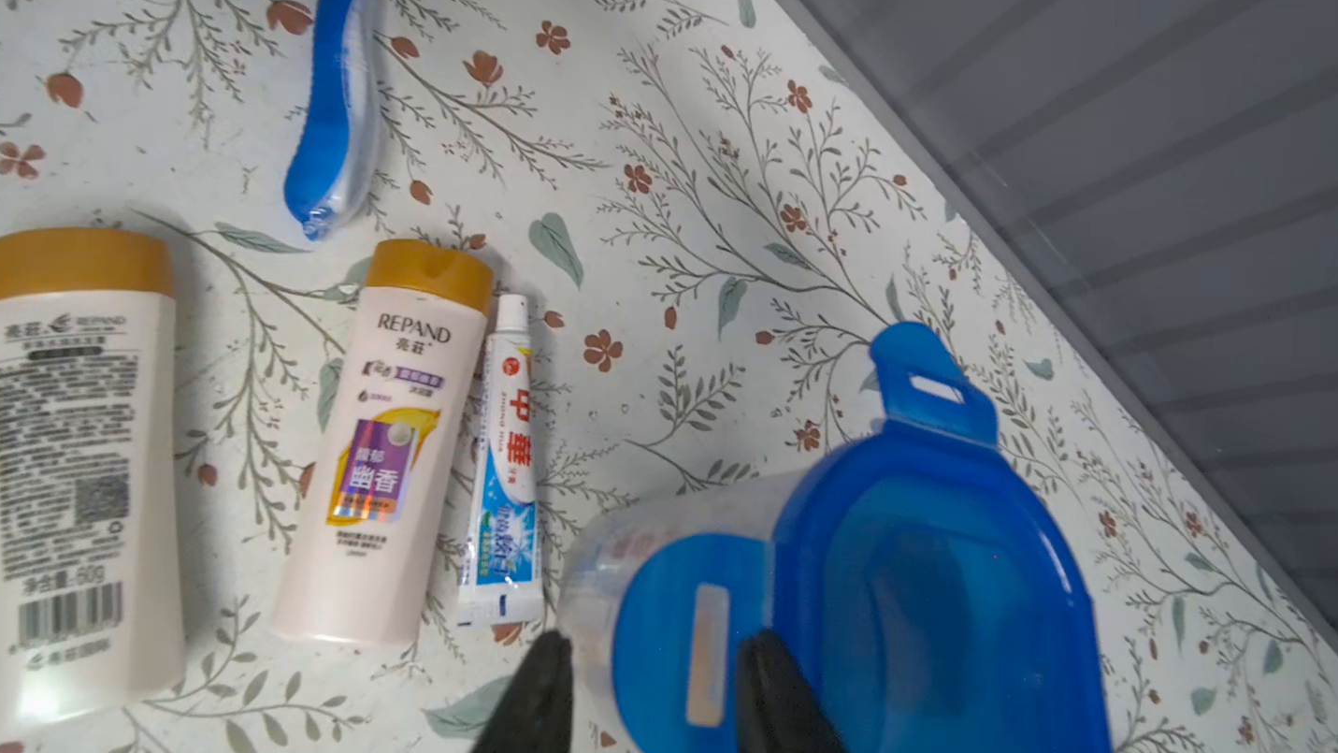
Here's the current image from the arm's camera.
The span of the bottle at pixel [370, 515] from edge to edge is 1.5 inches.
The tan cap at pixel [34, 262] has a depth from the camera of 6.7 inches.
